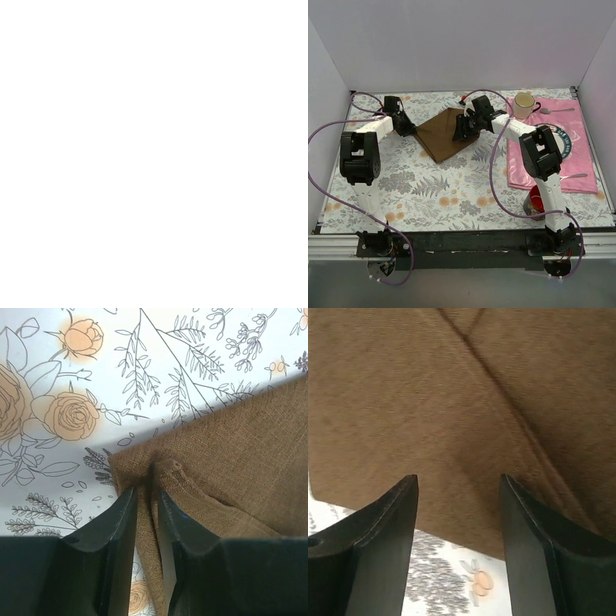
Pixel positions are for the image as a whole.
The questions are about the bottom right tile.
the napkin at <443, 360> forward offset from the gripper tips along the gripper's axis = 61 mm
lateral correction for the napkin at <443, 360> = left by 8 mm
